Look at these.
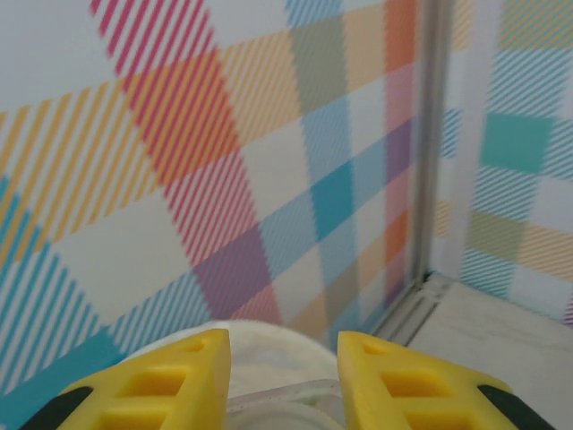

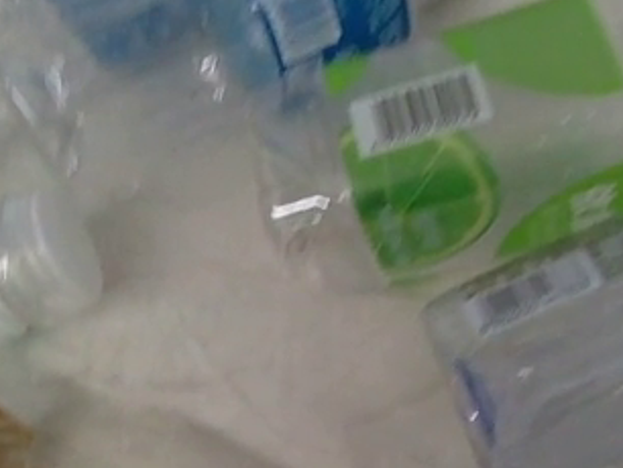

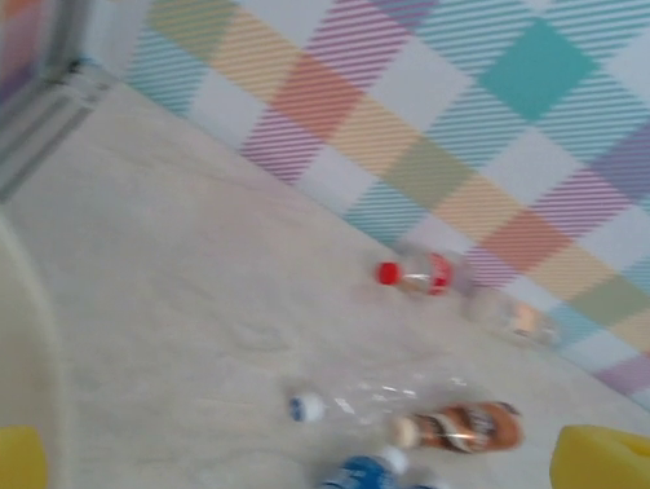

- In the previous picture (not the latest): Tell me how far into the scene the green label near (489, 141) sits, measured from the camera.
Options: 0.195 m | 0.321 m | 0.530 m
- 0.195 m
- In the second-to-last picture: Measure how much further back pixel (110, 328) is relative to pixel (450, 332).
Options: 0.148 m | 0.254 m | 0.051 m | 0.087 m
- 0.087 m
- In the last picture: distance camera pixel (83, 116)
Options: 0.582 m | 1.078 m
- 0.582 m
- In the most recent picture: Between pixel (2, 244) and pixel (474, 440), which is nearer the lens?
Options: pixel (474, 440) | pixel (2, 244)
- pixel (2, 244)
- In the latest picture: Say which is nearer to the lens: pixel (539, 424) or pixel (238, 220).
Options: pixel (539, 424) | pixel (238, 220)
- pixel (238, 220)
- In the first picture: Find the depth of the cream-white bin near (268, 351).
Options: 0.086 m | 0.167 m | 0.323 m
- 0.323 m
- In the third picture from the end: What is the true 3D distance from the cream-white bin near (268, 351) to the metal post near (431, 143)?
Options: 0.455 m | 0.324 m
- 0.455 m
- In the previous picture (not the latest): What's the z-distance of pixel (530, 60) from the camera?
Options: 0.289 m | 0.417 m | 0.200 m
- 0.200 m
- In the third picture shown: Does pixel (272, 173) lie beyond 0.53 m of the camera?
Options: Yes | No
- Yes
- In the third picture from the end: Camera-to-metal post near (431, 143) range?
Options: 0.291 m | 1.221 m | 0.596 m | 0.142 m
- 0.596 m
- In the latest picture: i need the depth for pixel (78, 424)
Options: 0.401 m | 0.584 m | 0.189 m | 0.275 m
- 0.401 m
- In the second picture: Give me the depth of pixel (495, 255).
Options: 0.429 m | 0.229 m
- 0.229 m
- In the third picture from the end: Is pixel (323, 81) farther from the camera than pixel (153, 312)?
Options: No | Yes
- Yes
